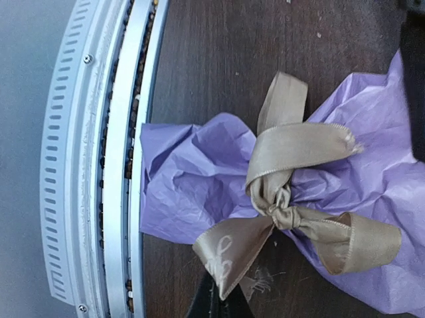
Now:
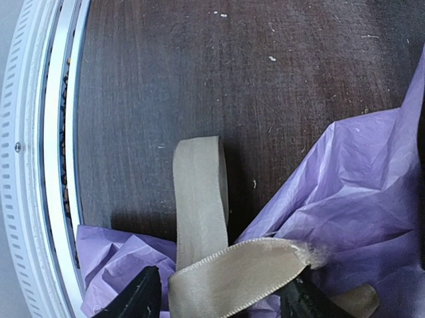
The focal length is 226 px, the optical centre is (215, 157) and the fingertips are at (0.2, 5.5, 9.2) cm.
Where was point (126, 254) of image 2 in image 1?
[218, 122]
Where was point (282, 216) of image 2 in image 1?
[326, 113]
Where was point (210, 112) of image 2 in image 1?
[276, 58]
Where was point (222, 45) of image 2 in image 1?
[286, 18]
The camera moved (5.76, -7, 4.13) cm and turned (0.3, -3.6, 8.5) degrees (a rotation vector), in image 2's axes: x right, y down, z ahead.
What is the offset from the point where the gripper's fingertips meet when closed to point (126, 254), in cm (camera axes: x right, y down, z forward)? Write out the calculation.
Match in image 1: (218, 122)
Lens distortion: too large to triangulate
Depth by eye ≈ 10.5 cm
Right of the camera ≈ -4.7 cm
Down from the camera ≈ 5.1 cm
From the fingertips = (right, down, depth) - fingertips = (-4.7, 5.1, 10.5) - (0.2, 5.5, 9.2) = (-4.9, -0.4, 1.3) cm
Is that point where the fingertips would close? maybe
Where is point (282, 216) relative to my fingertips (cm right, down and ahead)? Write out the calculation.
Match in image 1: (326, 113)
Lens distortion: too large to triangulate
Depth by eye ≈ 9.8 cm
Right of the camera ≈ 3.1 cm
Down from the camera ≈ 2.7 cm
From the fingertips = (right, down, depth) - fingertips = (3.1, 2.7, 9.8) - (0.2, 5.5, 9.2) = (2.9, -2.8, 0.6) cm
Is that point where the fingertips would close? no
